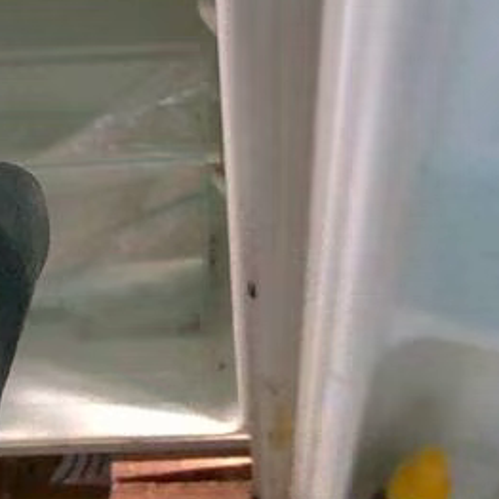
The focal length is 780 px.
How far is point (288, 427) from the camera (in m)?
0.48
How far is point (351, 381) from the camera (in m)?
0.25
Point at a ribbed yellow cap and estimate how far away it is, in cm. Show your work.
Location: (418, 490)
Opposite edges: (387, 486), (450, 486)
Apparent size = 450 - 387 = 63 px
Real size ≈ 3.3 cm
Distance from the camera = focal length · real size / apparent size = 780 · 3.3 / 63 = 40.9 cm
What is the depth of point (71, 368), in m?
0.63
